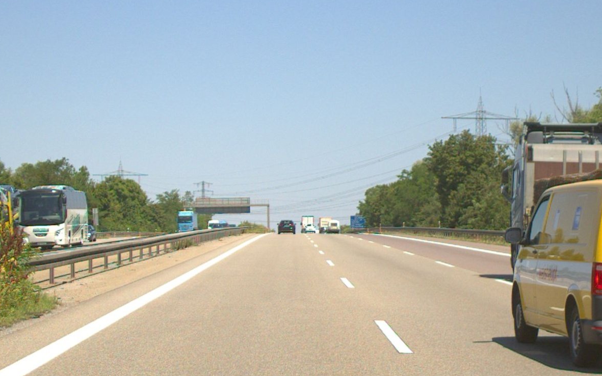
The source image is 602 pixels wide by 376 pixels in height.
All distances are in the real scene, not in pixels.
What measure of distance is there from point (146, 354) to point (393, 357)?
270 cm

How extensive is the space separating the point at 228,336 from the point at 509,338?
11.5ft

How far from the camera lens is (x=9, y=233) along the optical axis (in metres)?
26.6

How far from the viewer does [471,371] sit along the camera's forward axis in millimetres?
17198

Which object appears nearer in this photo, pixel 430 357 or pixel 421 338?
pixel 430 357

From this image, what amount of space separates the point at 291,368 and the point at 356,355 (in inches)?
69.3

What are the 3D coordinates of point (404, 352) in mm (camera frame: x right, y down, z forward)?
(1161, 1818, 19459)

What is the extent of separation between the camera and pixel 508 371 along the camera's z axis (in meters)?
17.3

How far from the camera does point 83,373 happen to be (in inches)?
653

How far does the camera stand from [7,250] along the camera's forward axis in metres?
26.6

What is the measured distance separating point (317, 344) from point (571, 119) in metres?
23.9

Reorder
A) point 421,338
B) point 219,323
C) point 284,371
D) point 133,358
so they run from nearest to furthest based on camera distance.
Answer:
point 284,371, point 133,358, point 421,338, point 219,323

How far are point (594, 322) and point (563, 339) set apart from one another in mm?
2276

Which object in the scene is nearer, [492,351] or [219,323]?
[492,351]

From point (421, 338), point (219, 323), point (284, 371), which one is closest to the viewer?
point (284, 371)

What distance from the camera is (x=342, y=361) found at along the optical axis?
59.2 feet

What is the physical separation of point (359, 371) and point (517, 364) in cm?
198

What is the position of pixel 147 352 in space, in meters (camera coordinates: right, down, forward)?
(-1.69, 1.80, 19.16)

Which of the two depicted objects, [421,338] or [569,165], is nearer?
[421,338]

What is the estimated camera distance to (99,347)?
65.0 feet

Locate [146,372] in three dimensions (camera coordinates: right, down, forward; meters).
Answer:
(-1.48, 1.76, 16.69)

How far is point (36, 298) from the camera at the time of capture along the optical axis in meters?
27.1

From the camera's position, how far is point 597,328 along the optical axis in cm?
1737
